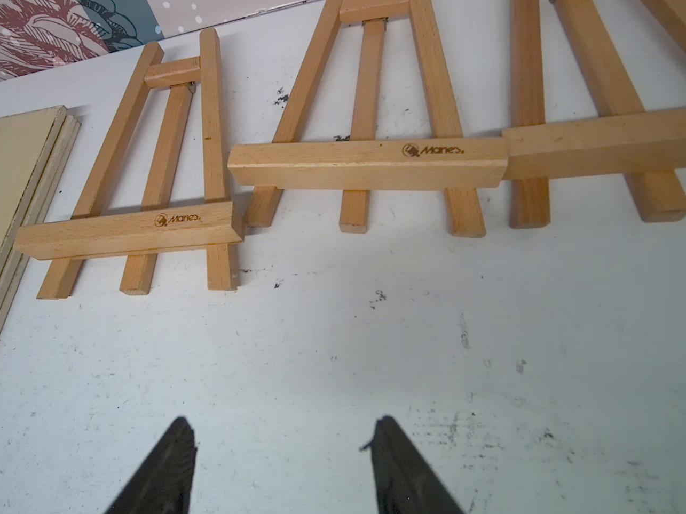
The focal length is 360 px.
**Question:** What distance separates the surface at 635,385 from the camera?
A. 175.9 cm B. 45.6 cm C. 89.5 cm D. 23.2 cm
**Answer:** D

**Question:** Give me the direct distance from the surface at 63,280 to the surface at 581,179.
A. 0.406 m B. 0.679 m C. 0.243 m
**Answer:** A

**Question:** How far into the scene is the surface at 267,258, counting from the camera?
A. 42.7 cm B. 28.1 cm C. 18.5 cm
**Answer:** B

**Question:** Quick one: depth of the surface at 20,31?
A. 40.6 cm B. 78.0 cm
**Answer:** A

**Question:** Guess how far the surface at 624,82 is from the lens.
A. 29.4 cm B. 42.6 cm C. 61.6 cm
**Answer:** A

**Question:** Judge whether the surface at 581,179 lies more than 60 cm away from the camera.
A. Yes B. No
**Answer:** B

